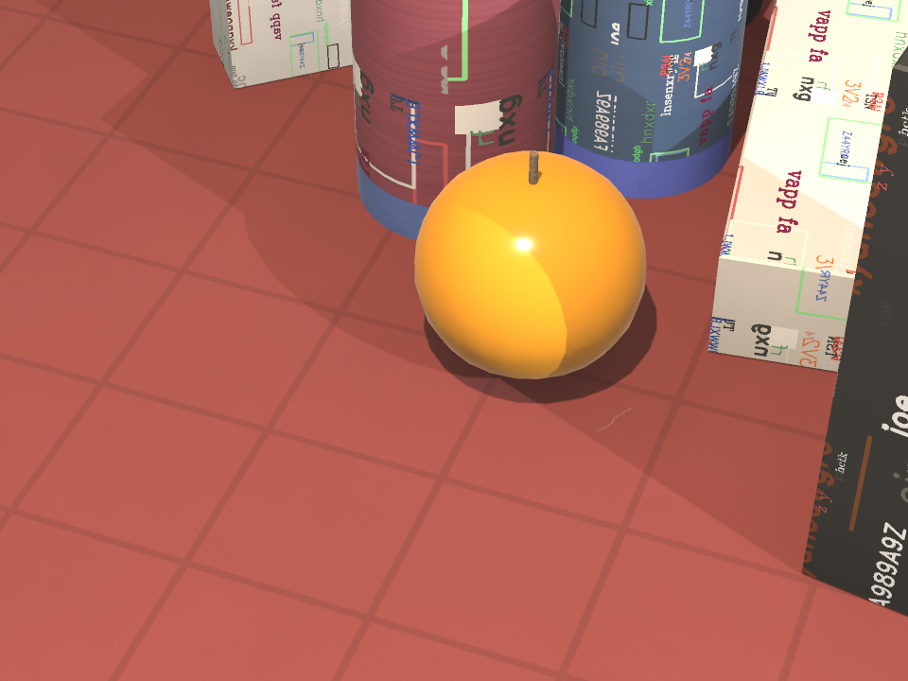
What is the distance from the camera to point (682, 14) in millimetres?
619

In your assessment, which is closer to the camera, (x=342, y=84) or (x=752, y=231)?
(x=752, y=231)

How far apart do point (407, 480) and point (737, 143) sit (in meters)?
0.187

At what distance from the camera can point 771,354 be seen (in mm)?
609

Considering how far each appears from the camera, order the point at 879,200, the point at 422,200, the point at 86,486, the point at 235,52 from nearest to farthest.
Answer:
the point at 879,200 < the point at 86,486 < the point at 422,200 < the point at 235,52

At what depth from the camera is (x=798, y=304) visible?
1.947ft

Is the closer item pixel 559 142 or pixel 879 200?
pixel 879 200

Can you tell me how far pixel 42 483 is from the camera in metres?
0.576

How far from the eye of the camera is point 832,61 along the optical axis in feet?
2.153

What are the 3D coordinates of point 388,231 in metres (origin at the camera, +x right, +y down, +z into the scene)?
(-0.021, -0.035, 0.655)

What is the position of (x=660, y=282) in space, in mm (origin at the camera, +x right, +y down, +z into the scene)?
(64, -18, 637)

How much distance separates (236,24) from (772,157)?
0.189 meters

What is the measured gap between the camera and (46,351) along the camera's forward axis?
0.614m

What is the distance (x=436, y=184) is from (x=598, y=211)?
76 mm

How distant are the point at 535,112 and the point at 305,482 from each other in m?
0.138

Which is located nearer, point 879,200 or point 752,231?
point 879,200

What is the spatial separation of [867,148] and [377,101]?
149mm

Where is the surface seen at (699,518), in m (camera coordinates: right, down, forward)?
(0.067, 0.049, 0.566)

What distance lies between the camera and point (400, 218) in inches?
25.52

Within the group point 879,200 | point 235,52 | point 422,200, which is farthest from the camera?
point 235,52

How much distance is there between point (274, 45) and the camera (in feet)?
2.303

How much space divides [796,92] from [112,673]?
279mm

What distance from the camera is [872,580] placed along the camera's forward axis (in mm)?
539
